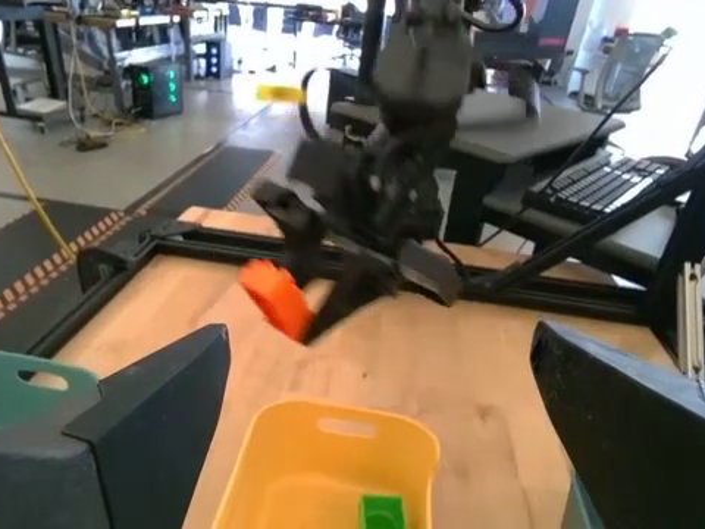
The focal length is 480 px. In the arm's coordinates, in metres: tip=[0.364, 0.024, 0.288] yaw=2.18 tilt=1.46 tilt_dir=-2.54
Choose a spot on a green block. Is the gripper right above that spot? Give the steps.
Green block: pixel (382, 507)
Where the gripper would land: below the picture
Gap right in the picture ≈ 0.045 m
Gap up in the picture ≈ 0.148 m
Picture right, in the arm's axes = (cos(yaw), sin(yaw)) = (cos(2.18), sin(2.18)) = (-0.572, 0.820)
Picture up, in the arm's axes = (-sin(yaw), cos(yaw)) = (-0.820, -0.572)
Move = gap right × picture right + gap up × picture up = 0.045 × (-0.572, 0.820) + 0.148 × (-0.820, -0.572) = (-0.147, -0.048) m
Target = tip + move = (0.364, 0.024) + (-0.147, -0.048) = (0.217, -0.024) m
Length of the move = √((-0.147)² + (-0.048)²) = 0.155 m
Lined up (within 0.02 m)? 0.155 ≥ 0.02, so no
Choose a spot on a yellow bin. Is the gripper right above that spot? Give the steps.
Yellow bin: pixel (326, 453)
Where the gripper would land: below the picture
Gap right in the picture ≈ 0.002 m
Gap up in the picture ≈ 0.197 m
Picture right, in the arm's axes = (cos(yaw), sin(yaw)) = (cos(2.18), sin(2.18)) = (-0.572, 0.820)
Picture up, in the arm's axes = (-sin(yaw), cos(yaw)) = (-0.820, -0.572)
Move = gap right × picture right + gap up × picture up = 0.002 × (-0.572, 0.820) + 0.197 × (-0.820, -0.572) = (-0.163, -0.111) m
Target = tip + move = (0.364, 0.024) + (-0.163, -0.111) = (0.201, -0.087) m
Length of the move = √((-0.163)² + (-0.111)²) = 0.197 m
Lined up (within 0.02 m)? 0.197 ≥ 0.02, so no
